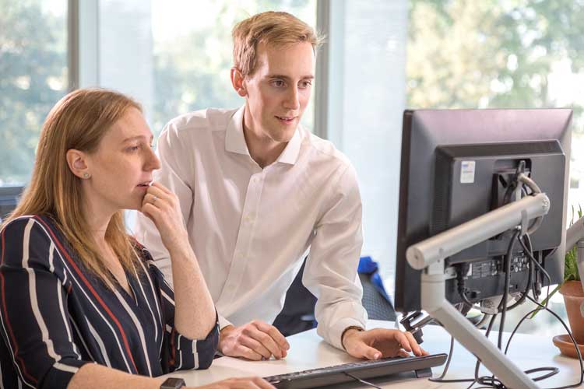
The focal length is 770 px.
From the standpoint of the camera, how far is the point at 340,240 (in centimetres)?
212

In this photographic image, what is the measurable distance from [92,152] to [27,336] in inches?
15.5

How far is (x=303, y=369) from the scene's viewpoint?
65.8 inches

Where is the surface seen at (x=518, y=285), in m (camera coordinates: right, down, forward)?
(0.46, 0.19, 1.57)

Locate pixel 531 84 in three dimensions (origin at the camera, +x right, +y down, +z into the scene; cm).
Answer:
(116, -53, 372)

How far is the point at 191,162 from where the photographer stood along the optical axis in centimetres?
230

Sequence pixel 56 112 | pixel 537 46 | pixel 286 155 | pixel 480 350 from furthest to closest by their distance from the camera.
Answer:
pixel 537 46 → pixel 286 155 → pixel 56 112 → pixel 480 350

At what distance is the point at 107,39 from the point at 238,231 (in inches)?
81.1

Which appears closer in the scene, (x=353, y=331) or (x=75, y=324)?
(x=75, y=324)

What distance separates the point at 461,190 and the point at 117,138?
696 mm

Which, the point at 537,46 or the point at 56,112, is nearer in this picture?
the point at 56,112

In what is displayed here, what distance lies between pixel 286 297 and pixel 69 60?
2.13 meters

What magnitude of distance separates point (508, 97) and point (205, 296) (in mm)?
2521

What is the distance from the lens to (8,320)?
1368 mm

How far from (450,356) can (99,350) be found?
2.46 ft

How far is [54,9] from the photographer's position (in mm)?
3969

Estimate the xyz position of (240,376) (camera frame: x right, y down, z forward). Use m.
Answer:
(-0.10, 0.35, 1.47)

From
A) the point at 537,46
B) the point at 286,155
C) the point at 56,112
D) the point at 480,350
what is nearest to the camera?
the point at 480,350

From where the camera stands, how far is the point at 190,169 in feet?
7.54

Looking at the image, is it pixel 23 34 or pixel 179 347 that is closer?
pixel 179 347

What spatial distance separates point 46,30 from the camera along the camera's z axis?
157 inches

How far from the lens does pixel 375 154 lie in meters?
3.93

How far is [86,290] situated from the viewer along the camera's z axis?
4.88ft
